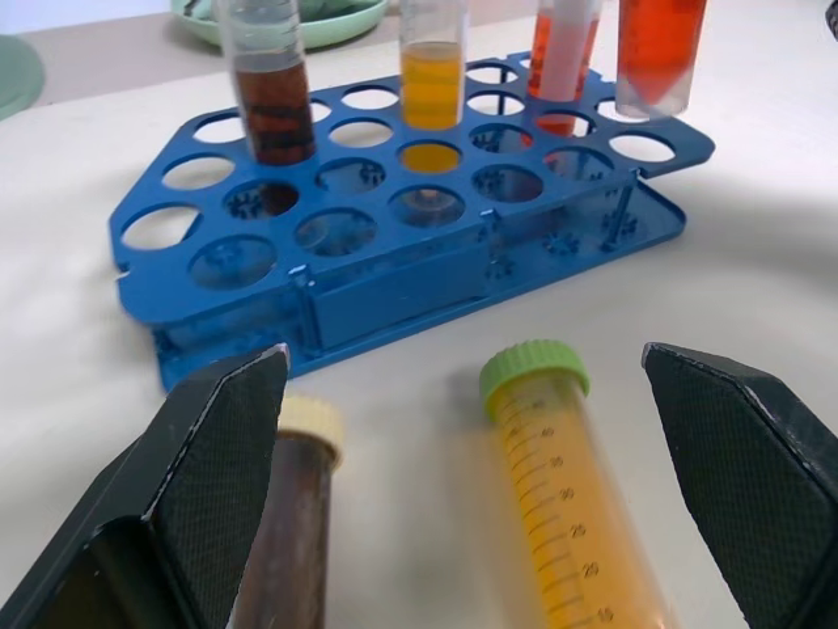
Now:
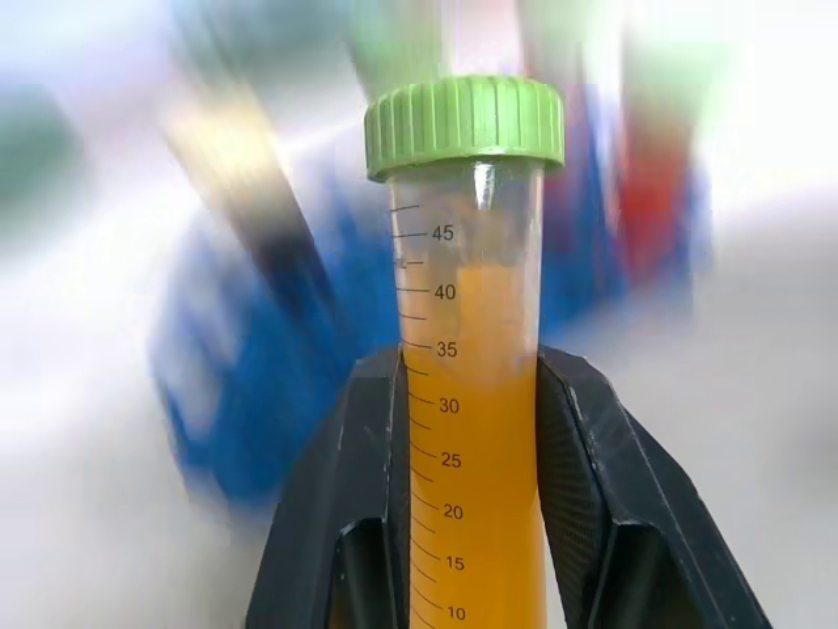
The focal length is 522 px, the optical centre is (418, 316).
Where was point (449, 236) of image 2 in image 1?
moved
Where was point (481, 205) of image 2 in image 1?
moved
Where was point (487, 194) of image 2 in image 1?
moved
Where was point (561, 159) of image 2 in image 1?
moved
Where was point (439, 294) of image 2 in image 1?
moved
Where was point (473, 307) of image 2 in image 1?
moved
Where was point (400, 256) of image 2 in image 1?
moved
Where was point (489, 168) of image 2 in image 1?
moved
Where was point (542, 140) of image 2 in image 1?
moved
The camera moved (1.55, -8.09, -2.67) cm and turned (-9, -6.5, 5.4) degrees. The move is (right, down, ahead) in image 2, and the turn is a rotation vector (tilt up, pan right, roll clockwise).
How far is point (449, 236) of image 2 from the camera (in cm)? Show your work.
In image 1: it moved, so can't triangulate
Estimated depth ≈ 8.2 cm
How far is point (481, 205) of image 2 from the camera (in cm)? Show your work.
In image 1: it moved, so can't triangulate
Estimated depth ≈ 8.0 cm
